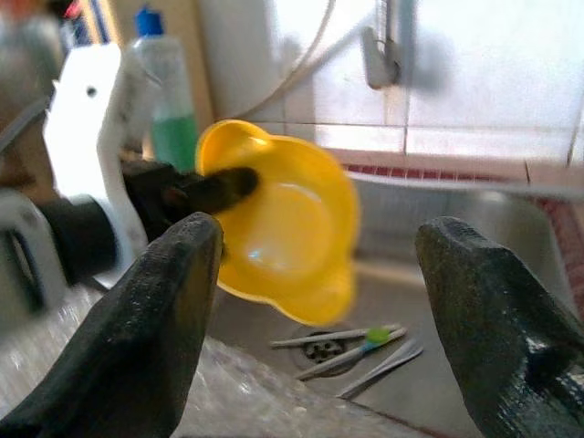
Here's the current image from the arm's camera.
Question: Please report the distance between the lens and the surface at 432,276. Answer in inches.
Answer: 3.6in from the camera.

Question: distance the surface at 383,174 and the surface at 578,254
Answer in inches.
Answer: I'd say 8.7in.

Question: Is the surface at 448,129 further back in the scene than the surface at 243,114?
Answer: no

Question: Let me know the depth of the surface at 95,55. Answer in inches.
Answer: Estimated at 6.3in.

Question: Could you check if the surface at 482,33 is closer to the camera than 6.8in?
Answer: no

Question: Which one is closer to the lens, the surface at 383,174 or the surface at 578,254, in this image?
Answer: I'd say the surface at 578,254.

